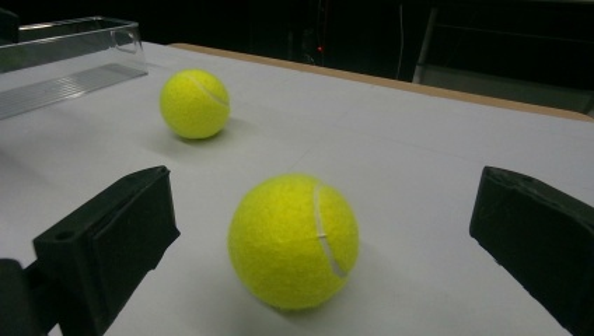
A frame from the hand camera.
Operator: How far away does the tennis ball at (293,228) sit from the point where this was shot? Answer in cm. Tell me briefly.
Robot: Along the camera's viewing axis, the tennis ball at (293,228) is 12.7 centimeters out.
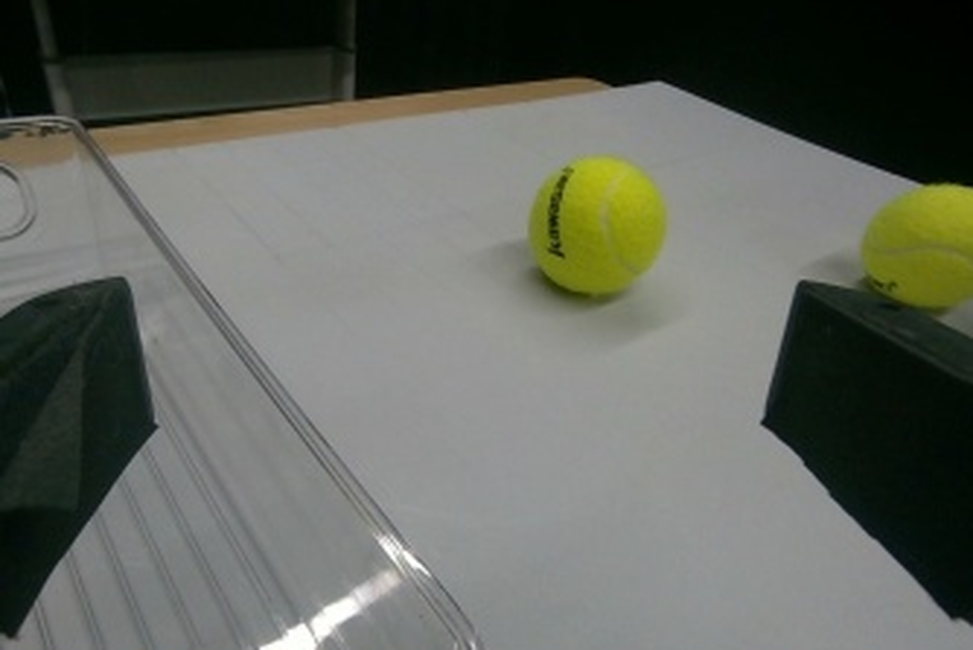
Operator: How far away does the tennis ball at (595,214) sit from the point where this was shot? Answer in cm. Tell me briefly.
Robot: Along the camera's viewing axis, the tennis ball at (595,214) is 28.7 centimeters out.
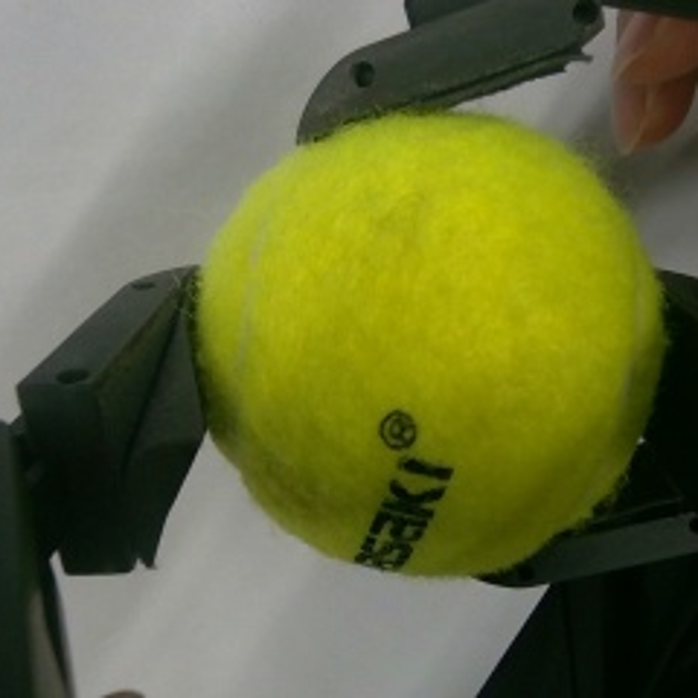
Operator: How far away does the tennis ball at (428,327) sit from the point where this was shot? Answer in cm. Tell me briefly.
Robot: Along the camera's viewing axis, the tennis ball at (428,327) is 7.5 centimeters out.
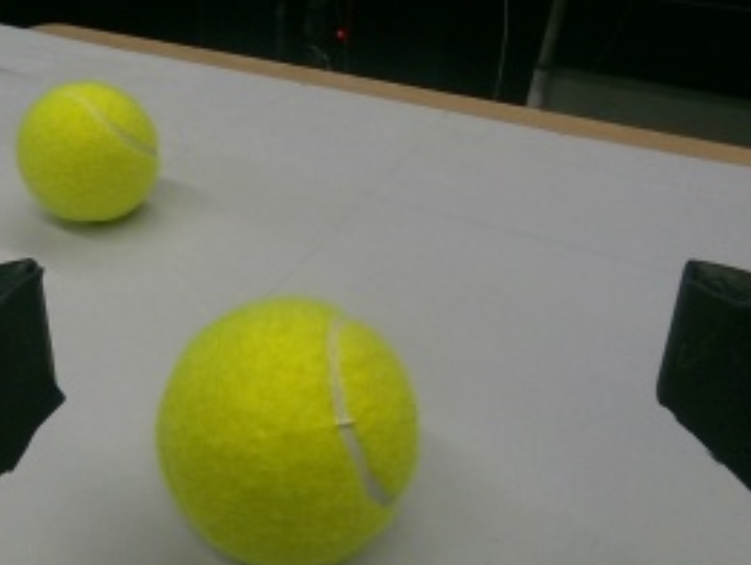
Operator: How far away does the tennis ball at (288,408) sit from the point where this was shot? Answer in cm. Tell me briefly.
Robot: Along the camera's viewing axis, the tennis ball at (288,408) is 13.1 centimeters out.
